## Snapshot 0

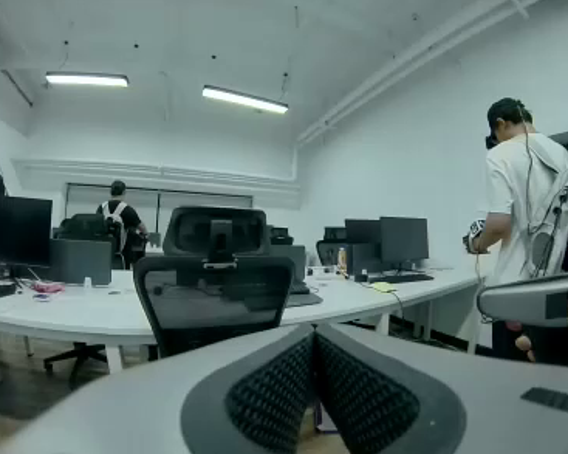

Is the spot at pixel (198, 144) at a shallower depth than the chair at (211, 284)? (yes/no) No.
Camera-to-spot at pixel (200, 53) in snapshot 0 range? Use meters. Approx. 2.71 m.
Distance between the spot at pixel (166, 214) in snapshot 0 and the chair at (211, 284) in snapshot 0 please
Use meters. Approx. 4.07 m.
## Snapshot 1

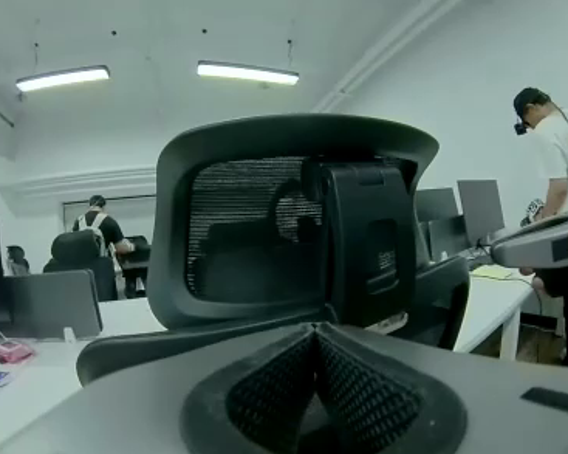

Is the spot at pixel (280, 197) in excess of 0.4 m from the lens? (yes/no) No.
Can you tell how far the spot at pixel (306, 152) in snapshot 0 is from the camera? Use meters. Approx. 4.60 m.
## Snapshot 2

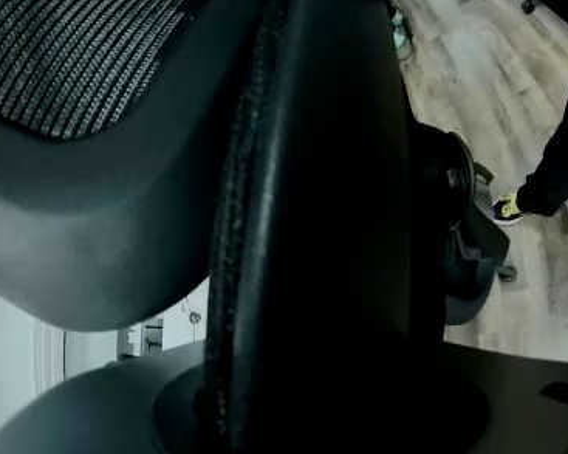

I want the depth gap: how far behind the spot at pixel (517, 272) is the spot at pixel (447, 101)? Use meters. Approx. 0.30 m.
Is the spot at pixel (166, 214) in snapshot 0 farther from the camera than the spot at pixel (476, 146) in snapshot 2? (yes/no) Yes.
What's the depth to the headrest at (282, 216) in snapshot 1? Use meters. Approx. 0.21 m.
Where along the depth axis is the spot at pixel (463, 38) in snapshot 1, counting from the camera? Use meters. Approx. 1.43 m.
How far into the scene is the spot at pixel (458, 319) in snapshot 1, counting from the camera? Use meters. Approx. 0.30 m.
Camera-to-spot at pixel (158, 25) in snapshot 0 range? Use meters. Approx. 2.16 m.
